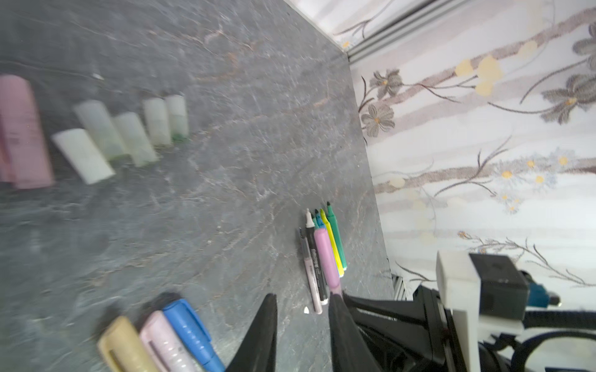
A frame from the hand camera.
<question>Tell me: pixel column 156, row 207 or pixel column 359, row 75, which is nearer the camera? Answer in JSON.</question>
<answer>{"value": "pixel column 156, row 207"}</answer>
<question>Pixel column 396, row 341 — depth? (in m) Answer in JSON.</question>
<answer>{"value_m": 0.178}</answer>
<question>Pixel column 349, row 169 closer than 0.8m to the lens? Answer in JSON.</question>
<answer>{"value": true}</answer>
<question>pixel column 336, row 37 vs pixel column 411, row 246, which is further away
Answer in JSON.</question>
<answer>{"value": "pixel column 411, row 246"}</answer>
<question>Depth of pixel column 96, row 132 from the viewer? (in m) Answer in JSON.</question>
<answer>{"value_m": 0.138}</answer>
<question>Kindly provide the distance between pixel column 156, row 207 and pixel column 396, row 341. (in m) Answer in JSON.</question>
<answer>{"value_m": 0.226}</answer>
